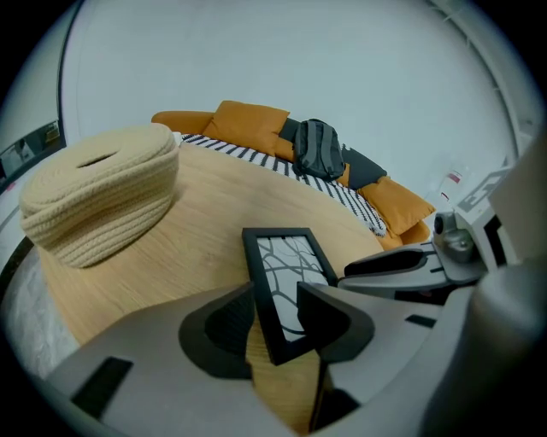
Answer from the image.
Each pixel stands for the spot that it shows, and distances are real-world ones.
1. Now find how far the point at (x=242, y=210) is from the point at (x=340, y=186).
Around 789 mm.
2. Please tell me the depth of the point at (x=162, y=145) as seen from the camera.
Around 107 mm.
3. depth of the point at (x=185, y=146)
Around 353 mm.
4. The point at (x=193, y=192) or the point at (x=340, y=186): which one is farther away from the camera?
The point at (x=340, y=186).
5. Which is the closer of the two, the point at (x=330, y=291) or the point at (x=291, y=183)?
The point at (x=330, y=291).
